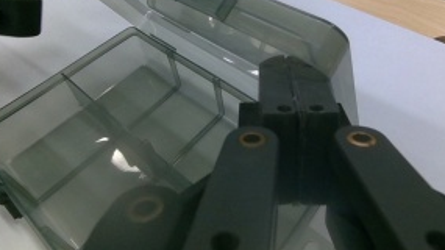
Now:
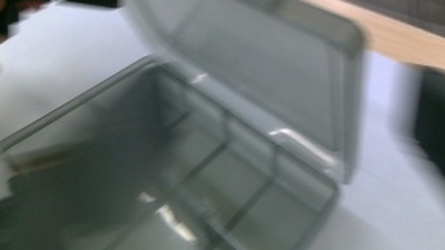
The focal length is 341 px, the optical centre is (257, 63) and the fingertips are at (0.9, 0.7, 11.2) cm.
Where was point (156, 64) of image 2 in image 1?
[140, 35]
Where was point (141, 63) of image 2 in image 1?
[124, 34]
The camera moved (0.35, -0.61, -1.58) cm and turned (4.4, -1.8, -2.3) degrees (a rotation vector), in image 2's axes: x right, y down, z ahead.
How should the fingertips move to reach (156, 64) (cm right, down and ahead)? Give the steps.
In image 1: (140, 35)
Lens distortion: small
With the camera's turn undone = (140, 35) rotated by (-4.4, 1.8, 2.3) degrees = (153, 57)
Shift in y = 57 - 64 = -7 px, too small to triangulate
Depth by eye ≈ 29.7 cm
Right of the camera = (x - centre x) × depth / focal length = (156 - 257) × 29.7 / 341 = -8.8 cm
Down from the camera = (y - centre y) × depth / focal length = (64 - 63) × 29.7 / 341 = 0.1 cm
From the fingertips = (right, down, depth) - fingertips = (-8.8, 0.1, 29.7) - (0.9, 0.7, 11.2) = (-9.7, -0.6, 18.5) cm
Would the fingertips close on that exact spot? no
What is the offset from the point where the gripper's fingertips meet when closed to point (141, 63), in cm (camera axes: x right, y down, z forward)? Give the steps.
In image 1: (124, 34)
Lens distortion: small
With the camera's turn undone = (124, 34) rotated by (-4.4, 1.8, 2.3) degrees = (137, 55)
Shift in y = 55 - 63 = -8 px, too small to triangulate
Depth by eye ≈ 30.1 cm
Right of the camera = (x - centre x) × depth / focal length = (141 - 257) × 30.1 / 341 = -10.2 cm
Down from the camera = (y - centre y) × depth / focal length = (63 - 63) × 30.1 / 341 = 0.0 cm
From the fingertips = (right, down, depth) - fingertips = (-10.2, 0.0, 30.1) - (0.9, 0.7, 11.2) = (-11.1, -0.7, 18.9) cm
Would the fingertips close on that exact spot? no
